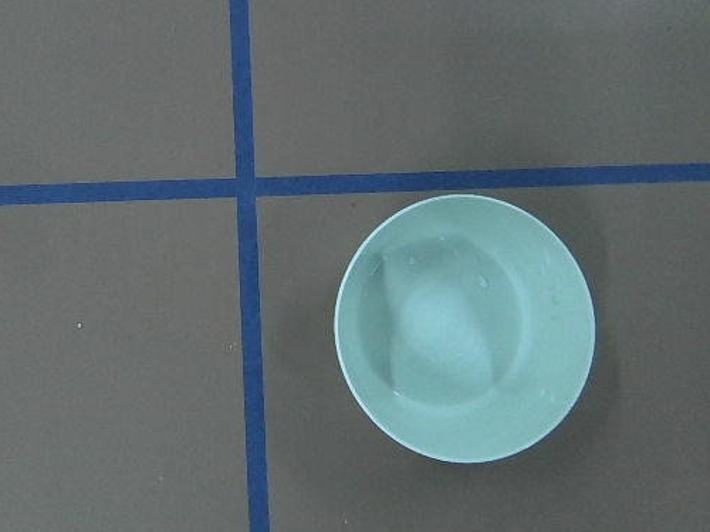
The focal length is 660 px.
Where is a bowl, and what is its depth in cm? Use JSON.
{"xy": [463, 321], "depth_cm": 34.5}
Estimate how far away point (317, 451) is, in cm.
33.8
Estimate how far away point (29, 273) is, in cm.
33.3
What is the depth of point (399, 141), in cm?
35.0
